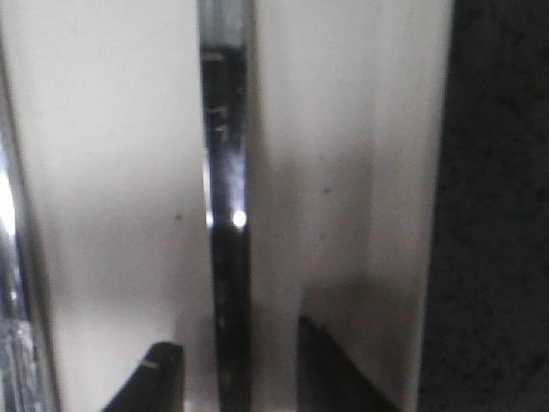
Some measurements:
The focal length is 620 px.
- What's the z-distance of the spot at pixel x=472, y=104 from the camera in cm?
- The estimated depth of the spot at pixel x=472, y=104 from the camera is 11.2 cm.
- Guess how far the spot at pixel x=509, y=297 is from the lens. I need it in cm.
- The estimated depth of the spot at pixel x=509, y=297 from the camera is 12.2 cm.
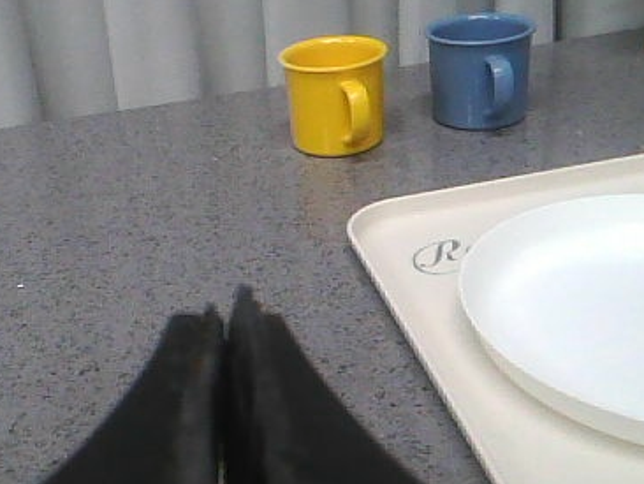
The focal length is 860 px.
- What's the z-distance of the spot at pixel x=102, y=18 from the camera in cm?
- The estimated depth of the spot at pixel x=102, y=18 from the camera is 71.6 cm.
- Guess how far the spot at pixel x=58, y=476 is from the lens. I need it in cm.
- The estimated depth of the spot at pixel x=58, y=476 from the camera is 7.4 cm.
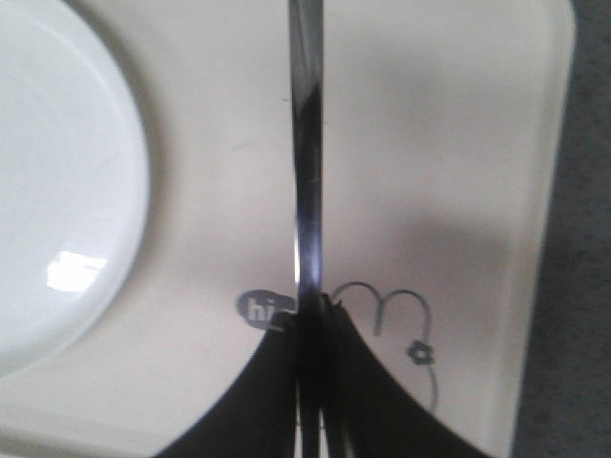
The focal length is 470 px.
- What's the z-distance of the spot at pixel x=315, y=156 from the camera in cm?
- The estimated depth of the spot at pixel x=315, y=156 from the camera is 9.4 cm.
- Guess how far the spot at pixel x=478, y=313 is from the lens. I need it in cm.
- The estimated depth of the spot at pixel x=478, y=313 from the camera is 21.8 cm.
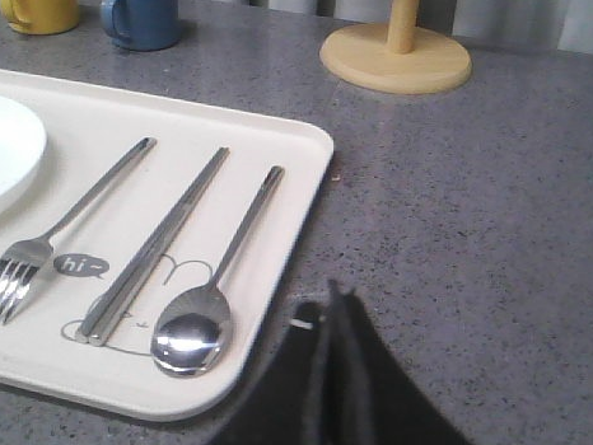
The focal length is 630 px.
- What's the z-distance of the spot at pixel x=111, y=271 from the camera in cm?
- The estimated depth of the spot at pixel x=111, y=271 from the camera is 35.8 cm.
- Guess how far the spot at pixel x=269, y=261 is from the lens. I need it in cm.
- The estimated depth of the spot at pixel x=269, y=261 from the camera is 36.9 cm.
